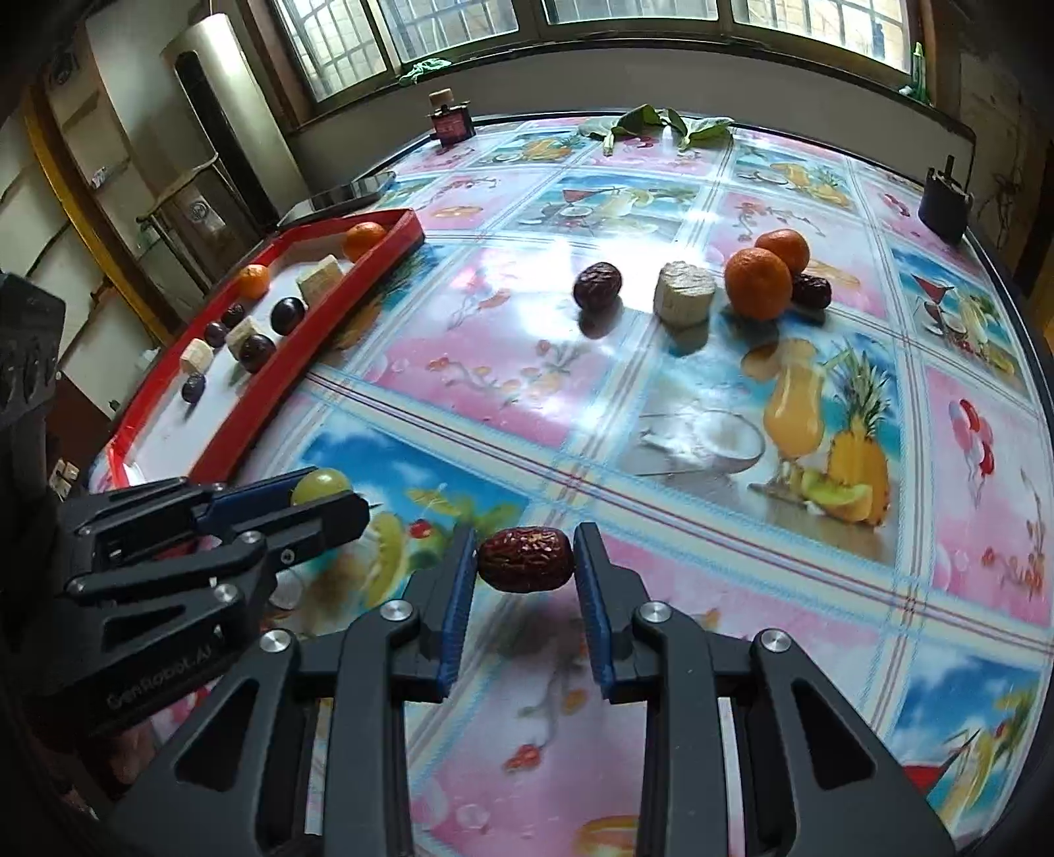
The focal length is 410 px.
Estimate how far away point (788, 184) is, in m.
0.251
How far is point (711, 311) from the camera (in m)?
0.184
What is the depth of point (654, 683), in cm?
6.4
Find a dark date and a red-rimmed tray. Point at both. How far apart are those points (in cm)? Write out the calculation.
Dark date: pixel (521, 558), depth ≈ 11.3 cm
Red-rimmed tray: pixel (236, 406), depth ≈ 18.2 cm
Gap across the image ≈ 16.4 cm
Depth gap = 18.2 - 11.3 = 6.9 cm
Total distance = sqrt(gap across the image^2 + depth gap^2) = sqrt(16.4^2 + 6.9^2) = 17.8 cm
